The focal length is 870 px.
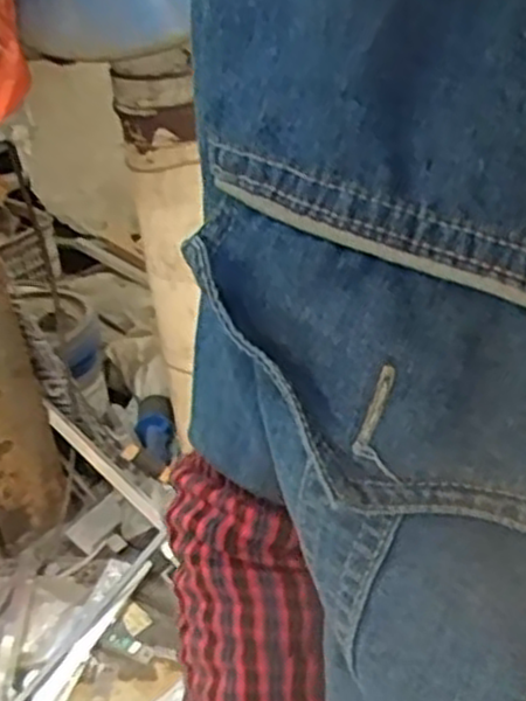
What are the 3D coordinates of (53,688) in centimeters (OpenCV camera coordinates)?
(-37.6, 60.6, 152.2)

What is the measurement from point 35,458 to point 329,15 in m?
1.698

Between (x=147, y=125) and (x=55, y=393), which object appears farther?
(x=55, y=393)

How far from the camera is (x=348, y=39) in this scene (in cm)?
21.8

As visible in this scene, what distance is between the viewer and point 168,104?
1375mm

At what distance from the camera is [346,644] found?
0.767ft

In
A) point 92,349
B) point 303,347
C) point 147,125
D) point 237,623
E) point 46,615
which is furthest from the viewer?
point 92,349

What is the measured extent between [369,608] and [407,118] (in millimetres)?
127

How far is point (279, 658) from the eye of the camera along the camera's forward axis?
1.210 feet

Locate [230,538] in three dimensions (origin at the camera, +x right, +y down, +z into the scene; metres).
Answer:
(-0.014, 0.082, 0.376)

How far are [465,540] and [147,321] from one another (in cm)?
185.9

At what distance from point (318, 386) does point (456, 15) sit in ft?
0.319

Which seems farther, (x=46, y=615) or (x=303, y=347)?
(x=46, y=615)

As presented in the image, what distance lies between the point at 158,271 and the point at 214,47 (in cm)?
130.2

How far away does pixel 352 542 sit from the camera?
233 millimetres

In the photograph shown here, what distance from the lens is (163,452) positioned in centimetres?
183.2

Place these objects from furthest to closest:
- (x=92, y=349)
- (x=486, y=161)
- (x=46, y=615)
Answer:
1. (x=92, y=349)
2. (x=46, y=615)
3. (x=486, y=161)

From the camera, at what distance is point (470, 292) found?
216mm

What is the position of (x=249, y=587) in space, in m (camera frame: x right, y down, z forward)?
(-0.006, 0.104, 0.373)

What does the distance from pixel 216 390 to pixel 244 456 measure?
3.1 centimetres

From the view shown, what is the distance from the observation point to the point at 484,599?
21.1 cm

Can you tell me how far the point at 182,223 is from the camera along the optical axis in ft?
5.026

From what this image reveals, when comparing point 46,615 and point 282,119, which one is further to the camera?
point 46,615
